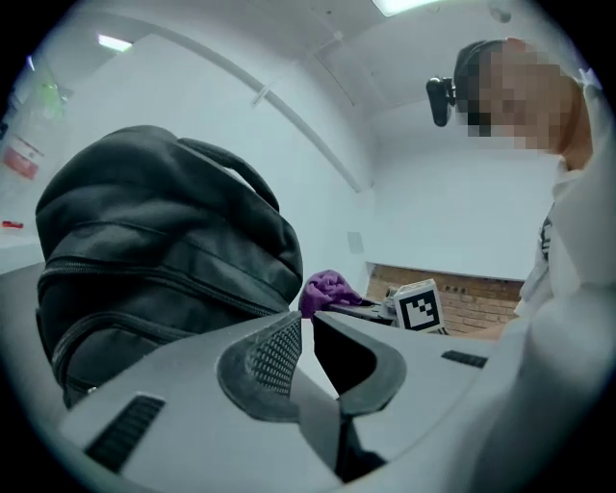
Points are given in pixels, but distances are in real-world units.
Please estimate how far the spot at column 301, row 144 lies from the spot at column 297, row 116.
22 centimeters
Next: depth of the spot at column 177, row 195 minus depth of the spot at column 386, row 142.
-155 centimeters
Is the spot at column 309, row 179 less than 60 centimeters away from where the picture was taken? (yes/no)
no
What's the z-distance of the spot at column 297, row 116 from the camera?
85 centimeters
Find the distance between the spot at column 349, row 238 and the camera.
138 centimeters
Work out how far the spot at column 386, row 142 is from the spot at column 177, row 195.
238 centimeters
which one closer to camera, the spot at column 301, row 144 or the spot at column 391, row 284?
the spot at column 301, row 144
